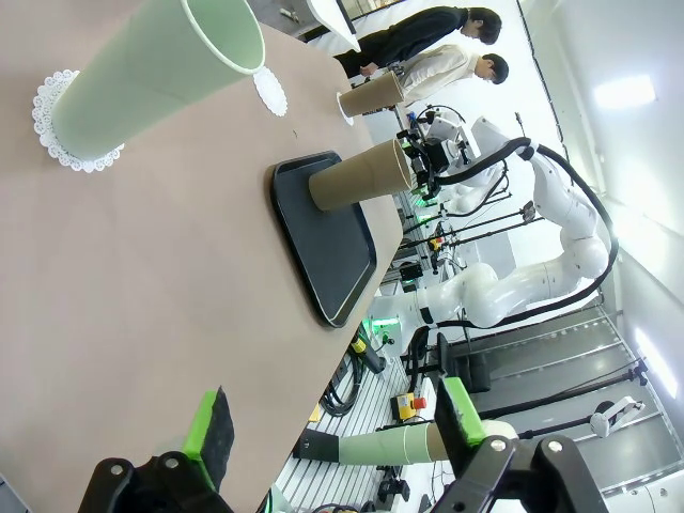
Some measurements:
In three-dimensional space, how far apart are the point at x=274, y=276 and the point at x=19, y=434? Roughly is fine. 14 inches.
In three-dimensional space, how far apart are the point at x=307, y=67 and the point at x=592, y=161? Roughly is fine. 157 inches.
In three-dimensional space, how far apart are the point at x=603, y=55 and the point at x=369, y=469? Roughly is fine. 154 inches.
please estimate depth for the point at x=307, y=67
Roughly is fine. 37 inches.
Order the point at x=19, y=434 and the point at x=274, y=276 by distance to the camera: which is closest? The point at x=19, y=434.
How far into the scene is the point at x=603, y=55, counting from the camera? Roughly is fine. 104 inches.
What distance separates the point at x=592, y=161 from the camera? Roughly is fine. 140 inches.
